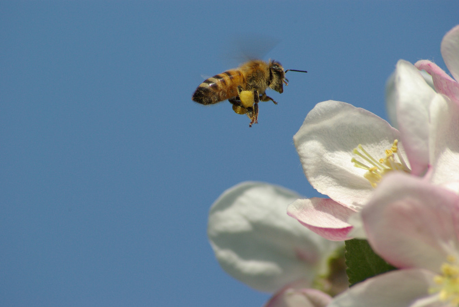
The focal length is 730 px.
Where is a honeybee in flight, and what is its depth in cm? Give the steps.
Pixel: (243, 86)
Edges: (192, 99), (307, 71)
Size in pixels = √((307 - 192)² + (99 - 71)²) = 118 px
True size ≈ 1.9 cm
Distance = focal length · true size / size in pixels = 730 · 1.9 / 118 = 11.8 cm
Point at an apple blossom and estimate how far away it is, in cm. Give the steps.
Pixel: (266, 239)
Edges: (214, 203), (342, 289)
Size in pixels = √((342 - 214)² + (289 - 203)²) = 154 px
True size ≈ 2.1 cm
Distance = focal length · true size / size in pixels = 730 · 2.1 / 154 = 10.0 cm
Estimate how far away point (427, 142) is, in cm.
7.1
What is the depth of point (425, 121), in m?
0.07
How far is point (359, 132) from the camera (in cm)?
8.4
